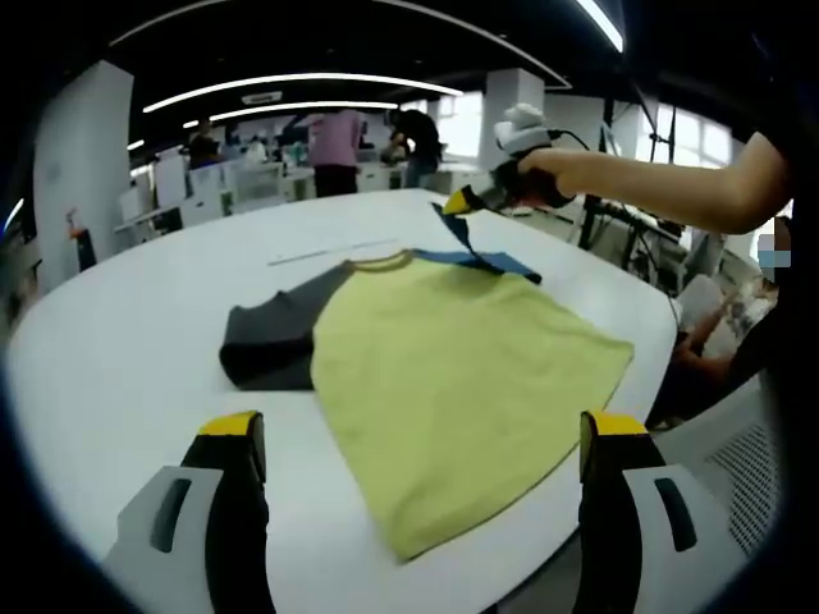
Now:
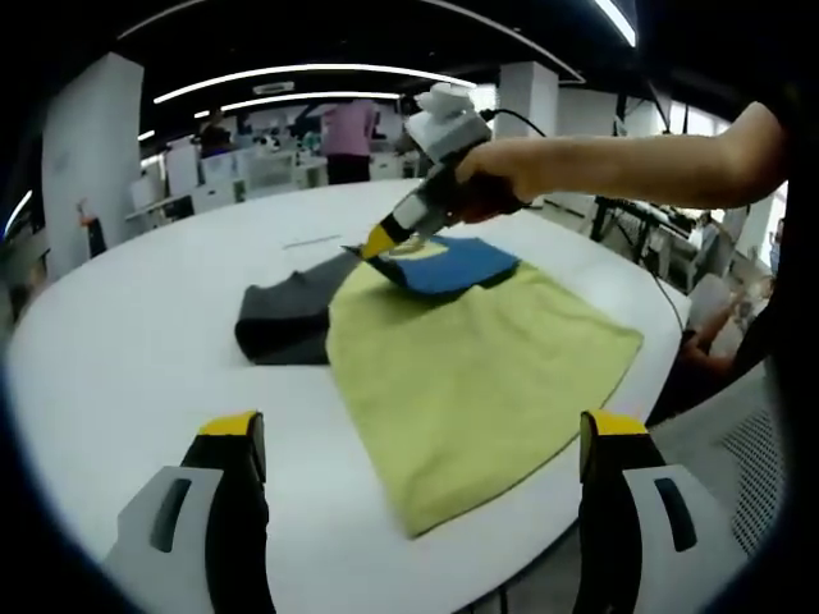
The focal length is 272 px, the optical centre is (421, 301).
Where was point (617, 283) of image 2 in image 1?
[607, 292]
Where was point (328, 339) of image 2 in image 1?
[312, 363]
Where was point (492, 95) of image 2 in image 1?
[478, 103]
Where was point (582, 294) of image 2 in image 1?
[572, 306]
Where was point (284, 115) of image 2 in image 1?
[272, 126]
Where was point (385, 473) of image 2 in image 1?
[373, 500]
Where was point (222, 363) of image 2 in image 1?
[206, 389]
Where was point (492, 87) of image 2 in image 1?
[478, 95]
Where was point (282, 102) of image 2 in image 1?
[270, 112]
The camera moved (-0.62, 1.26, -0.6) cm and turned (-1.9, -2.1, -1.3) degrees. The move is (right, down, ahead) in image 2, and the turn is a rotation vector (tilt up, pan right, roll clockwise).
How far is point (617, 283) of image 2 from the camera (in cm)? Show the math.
In image 1: (607, 292)
Lens distortion: too large to triangulate
Depth: about 44.1 cm
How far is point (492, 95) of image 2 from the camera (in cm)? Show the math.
In image 1: (478, 103)
Lens distortion: too large to triangulate
Depth: about 416.6 cm
